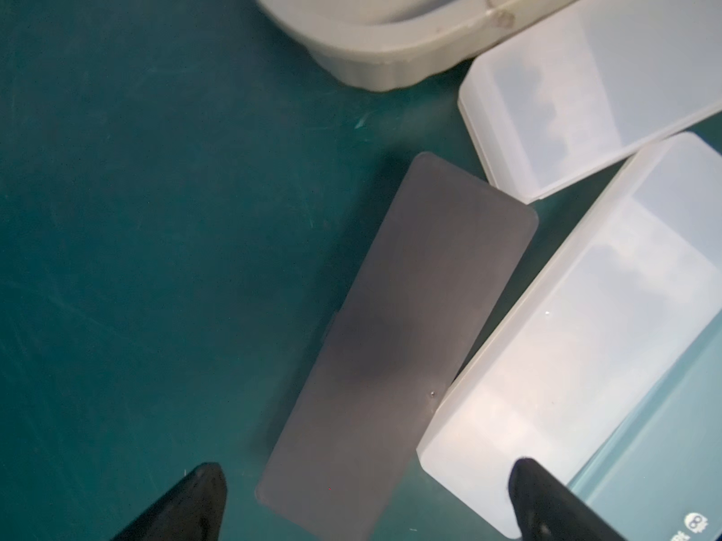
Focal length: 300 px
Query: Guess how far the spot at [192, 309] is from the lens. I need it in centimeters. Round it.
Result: 18 cm
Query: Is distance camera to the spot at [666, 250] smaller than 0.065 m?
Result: no
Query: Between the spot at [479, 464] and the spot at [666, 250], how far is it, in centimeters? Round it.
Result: 14 cm
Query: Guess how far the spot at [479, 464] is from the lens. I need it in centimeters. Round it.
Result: 16 cm
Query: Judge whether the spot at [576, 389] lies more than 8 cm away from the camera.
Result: yes
